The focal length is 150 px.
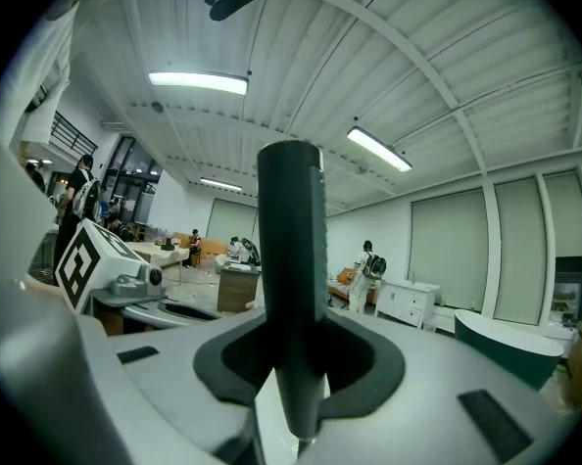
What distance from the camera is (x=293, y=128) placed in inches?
79.24

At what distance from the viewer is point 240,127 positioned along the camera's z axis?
1.94 m

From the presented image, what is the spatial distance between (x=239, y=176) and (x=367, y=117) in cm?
331.5

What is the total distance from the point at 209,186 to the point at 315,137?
4525 millimetres

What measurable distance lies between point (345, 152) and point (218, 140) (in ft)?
7.91

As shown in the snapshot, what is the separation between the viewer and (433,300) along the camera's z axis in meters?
1.76

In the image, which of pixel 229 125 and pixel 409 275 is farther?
pixel 409 275

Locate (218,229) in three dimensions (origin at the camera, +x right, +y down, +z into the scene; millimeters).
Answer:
(-2670, -112, 5249)

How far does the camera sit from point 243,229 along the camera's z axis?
551.1 cm

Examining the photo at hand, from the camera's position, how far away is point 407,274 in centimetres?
254.6

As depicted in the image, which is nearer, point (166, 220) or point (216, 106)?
point (216, 106)

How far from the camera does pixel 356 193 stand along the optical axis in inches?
148.38

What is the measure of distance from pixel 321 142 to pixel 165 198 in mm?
5594

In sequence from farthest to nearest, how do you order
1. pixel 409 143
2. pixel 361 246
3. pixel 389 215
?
pixel 361 246
pixel 389 215
pixel 409 143

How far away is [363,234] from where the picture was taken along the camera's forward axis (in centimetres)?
398.7

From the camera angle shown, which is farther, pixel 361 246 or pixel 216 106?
pixel 361 246

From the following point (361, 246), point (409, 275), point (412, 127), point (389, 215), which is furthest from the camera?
point (361, 246)

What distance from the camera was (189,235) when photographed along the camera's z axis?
4768 mm

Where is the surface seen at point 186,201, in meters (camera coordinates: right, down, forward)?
(-3.832, -1.147, 4.826)

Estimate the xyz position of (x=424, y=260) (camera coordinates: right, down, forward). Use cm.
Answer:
(264.8, 56.5, 227.8)

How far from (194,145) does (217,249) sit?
351.2cm

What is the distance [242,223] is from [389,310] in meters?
5.22

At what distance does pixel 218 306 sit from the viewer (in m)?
1.63
